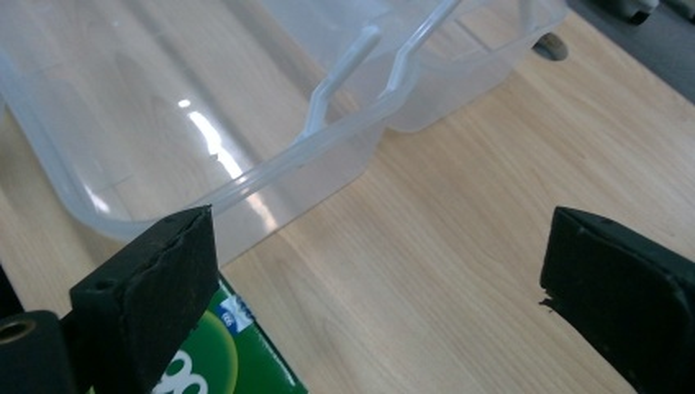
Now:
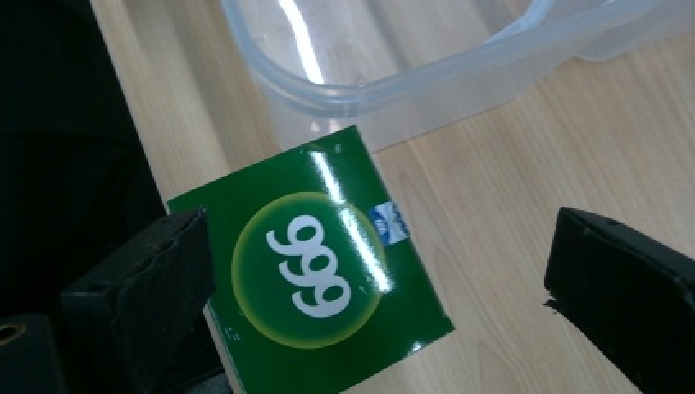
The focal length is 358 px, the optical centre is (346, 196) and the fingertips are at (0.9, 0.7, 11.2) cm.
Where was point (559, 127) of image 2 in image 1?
[405, 186]
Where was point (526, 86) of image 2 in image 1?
[370, 160]
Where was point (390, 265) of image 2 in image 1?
[240, 352]
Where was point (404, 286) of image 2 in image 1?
[252, 368]
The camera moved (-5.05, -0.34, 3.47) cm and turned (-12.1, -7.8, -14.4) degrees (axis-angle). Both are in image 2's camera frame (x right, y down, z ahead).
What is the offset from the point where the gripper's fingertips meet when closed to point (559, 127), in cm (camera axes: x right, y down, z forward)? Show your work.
Same point in image 1: (405, 186)
Lens distortion: small
Corrected for the turn = (405, 186) rotated by (12.1, 7.8, 14.4) degrees = (469, 130)
Shift in x = 469 - 559 = -90 px
Pixels from centre = 469 - 346 = 123 px
Depth = (focal length * move right - pixels from centre * move ahead) / shift = (358 * (-5.05) - 123 * 3.47) / (-90) = (-1807.9 - 426.81) / (-90) = -2234.71 / (-90) = 24.8 cm
Right of the camera ≈ 14.9 cm
Down from the camera ≈ -4.9 cm
From the fingertips = (right, down, depth) - fingertips = (14.9, -4.9, 24.8) - (0.9, 0.7, 11.2) = (14.0, -5.6, 13.6) cm
Is that point where the fingertips would close? no
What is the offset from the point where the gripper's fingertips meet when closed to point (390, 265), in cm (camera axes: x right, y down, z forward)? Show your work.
Same point in image 1: (240, 352)
Lens distortion: small
Corrected for the turn = (240, 352) rotated by (12.1, 7.8, 14.4) degrees = (272, 243)
Shift in x = 272 - 390 = -118 px
Pixels from centre = 272 - 346 = -74 px
Depth = (focal length * move right - pixels from centre * move ahead) / shift = (358 * (-5.05) - (-74) * 3.47) / (-118) = (-1807.9 - (-256.78)) / (-118) = -1551.12 / (-118) = 13.1 cm
Right of the camera = (x - centre x) * depth / focal length = (390 - 346) * 13.1 / 358 = 1.6 cm
Down from the camera = (y - centre y) * depth / focal length = (265 - 196) * 13.1 / 358 = 2.5 cm
From the fingertips = (right, down, depth) - fingertips = (1.6, 2.5, 13.1) - (0.9, 0.7, 11.2) = (0.7, 1.8, 1.9) cm
Is that point where the fingertips would close? no
